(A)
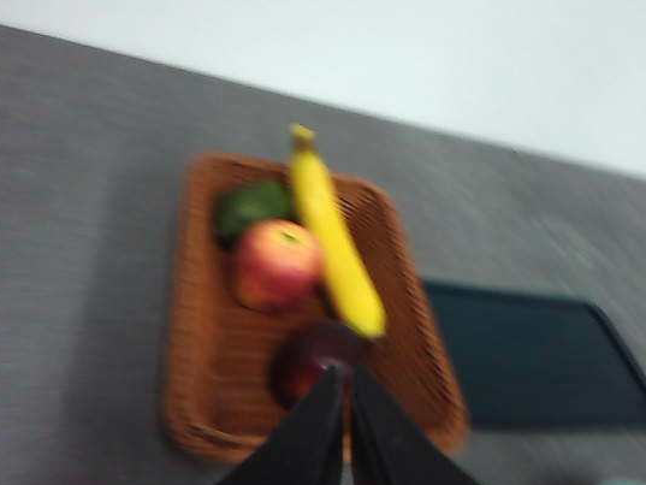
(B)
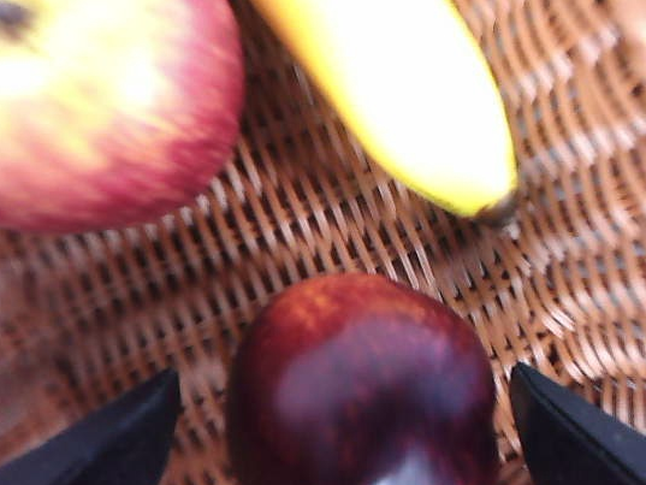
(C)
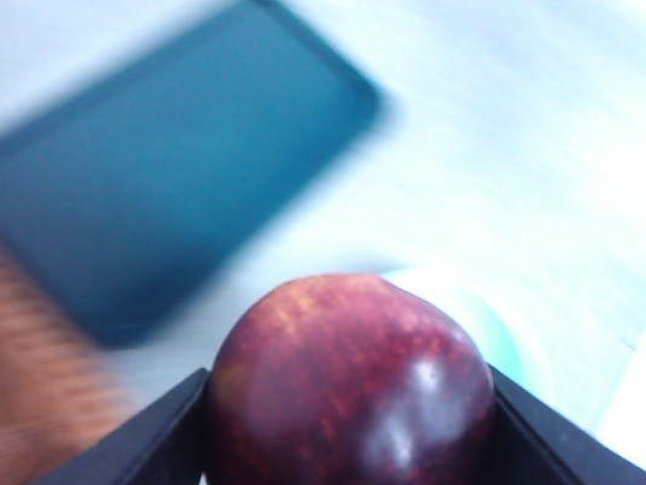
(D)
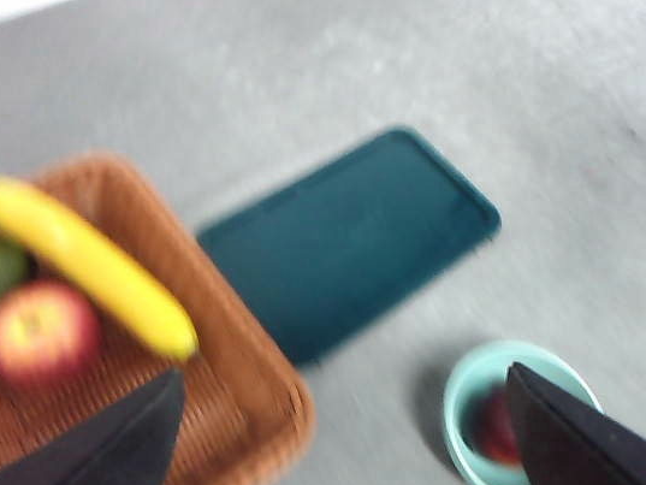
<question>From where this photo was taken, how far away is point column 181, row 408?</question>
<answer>Point column 181, row 408 sits about 4.9 in away.</answer>
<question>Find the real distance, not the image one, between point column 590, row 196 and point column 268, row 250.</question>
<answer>Somewhere around 13.8 in.</answer>
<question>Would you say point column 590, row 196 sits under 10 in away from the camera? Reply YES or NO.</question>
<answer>NO</answer>
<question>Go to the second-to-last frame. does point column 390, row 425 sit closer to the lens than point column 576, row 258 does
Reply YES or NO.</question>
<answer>YES</answer>
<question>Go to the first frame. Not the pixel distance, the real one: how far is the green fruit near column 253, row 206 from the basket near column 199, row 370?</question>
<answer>That's roughly 6.1 in.</answer>
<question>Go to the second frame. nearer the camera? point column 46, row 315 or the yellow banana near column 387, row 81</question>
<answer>The closer one is the yellow banana near column 387, row 81.</answer>
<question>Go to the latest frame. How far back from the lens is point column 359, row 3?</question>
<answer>Approximately 27.6 in.</answer>
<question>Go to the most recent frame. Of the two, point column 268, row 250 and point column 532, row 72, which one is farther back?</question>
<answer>Point column 532, row 72 is deeper.</answer>
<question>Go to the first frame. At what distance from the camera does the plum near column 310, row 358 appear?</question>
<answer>It's 13.8 in away.</answer>
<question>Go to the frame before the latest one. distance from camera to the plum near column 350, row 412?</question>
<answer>Its depth is about 3.5 in.</answer>
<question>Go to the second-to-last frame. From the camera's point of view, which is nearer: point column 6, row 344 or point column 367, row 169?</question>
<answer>It's point column 6, row 344.</answer>
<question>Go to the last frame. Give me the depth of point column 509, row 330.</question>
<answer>Roughly 19.0 in.</answer>
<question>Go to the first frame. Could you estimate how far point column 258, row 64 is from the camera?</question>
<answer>It's 28.6 in away.</answer>
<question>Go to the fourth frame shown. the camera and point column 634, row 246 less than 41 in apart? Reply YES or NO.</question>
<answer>YES</answer>
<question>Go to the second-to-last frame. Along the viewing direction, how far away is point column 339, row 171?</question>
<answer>15.6 in, roughly.</answer>
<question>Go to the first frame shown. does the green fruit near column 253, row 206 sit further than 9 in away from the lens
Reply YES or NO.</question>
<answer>YES</answer>
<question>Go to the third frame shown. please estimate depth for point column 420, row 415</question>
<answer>3.5 in, roughly.</answer>
